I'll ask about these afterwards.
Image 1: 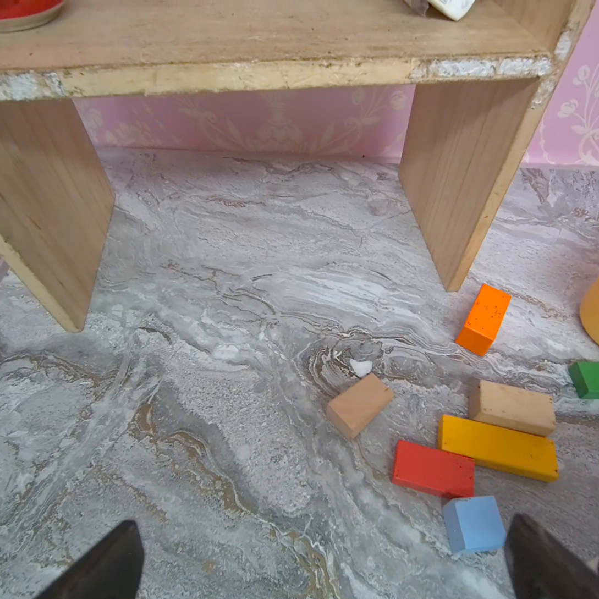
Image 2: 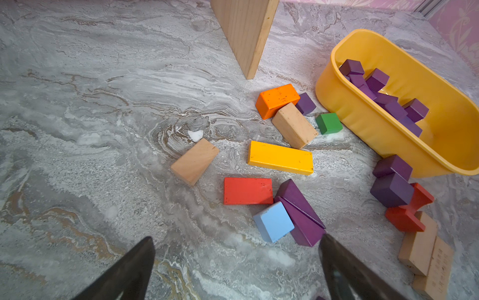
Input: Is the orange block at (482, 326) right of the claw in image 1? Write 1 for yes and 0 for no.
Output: 1
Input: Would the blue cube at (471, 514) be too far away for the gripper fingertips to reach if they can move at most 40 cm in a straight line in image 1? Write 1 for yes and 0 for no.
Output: 0
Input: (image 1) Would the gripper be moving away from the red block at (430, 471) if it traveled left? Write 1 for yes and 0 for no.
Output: 1
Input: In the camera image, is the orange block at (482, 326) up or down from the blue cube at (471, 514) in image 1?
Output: up
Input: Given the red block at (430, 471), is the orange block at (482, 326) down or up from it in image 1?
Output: up
